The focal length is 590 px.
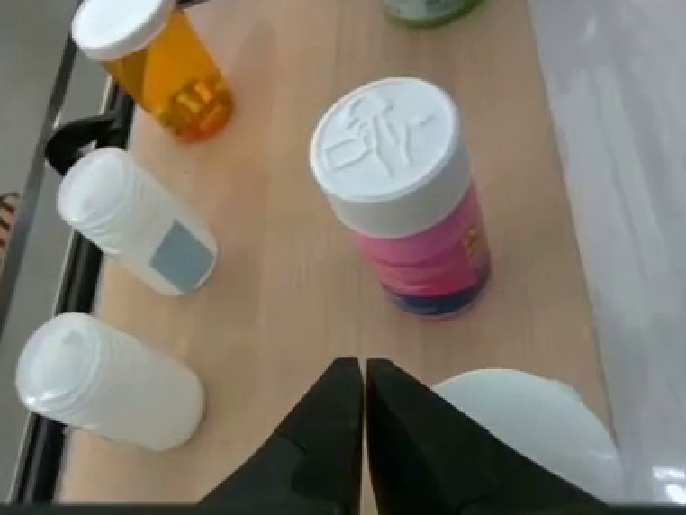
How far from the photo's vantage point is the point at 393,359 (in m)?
0.198

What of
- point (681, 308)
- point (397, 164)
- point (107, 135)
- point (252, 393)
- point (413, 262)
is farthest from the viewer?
point (107, 135)

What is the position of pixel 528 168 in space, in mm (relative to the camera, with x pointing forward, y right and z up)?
(216, 67, 32)

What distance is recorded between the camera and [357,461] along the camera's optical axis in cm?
6.8

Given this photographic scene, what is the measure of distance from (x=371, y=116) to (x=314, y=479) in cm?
10.5

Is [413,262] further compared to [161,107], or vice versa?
[161,107]

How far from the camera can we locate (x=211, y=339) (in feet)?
0.736

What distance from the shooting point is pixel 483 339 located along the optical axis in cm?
19.2

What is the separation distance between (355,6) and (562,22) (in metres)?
0.214

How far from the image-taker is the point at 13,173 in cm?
196.6

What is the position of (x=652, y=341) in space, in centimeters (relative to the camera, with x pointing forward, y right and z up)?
(31.5, 16.4, -4.5)

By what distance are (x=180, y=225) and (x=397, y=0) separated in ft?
0.442

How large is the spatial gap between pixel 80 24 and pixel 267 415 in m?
0.172

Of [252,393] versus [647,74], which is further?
[647,74]

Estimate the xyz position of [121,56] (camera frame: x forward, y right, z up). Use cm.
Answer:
(22.8, -8.8, 7.9)

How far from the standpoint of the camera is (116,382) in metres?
0.169

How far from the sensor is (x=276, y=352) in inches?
8.40

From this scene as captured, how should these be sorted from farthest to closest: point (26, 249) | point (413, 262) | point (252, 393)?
point (26, 249), point (252, 393), point (413, 262)

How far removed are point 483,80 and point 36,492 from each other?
375 mm

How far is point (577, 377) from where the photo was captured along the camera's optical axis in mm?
179

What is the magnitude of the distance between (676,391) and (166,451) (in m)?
0.252

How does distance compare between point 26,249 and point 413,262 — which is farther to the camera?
point 26,249

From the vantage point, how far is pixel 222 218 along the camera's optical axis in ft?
0.821
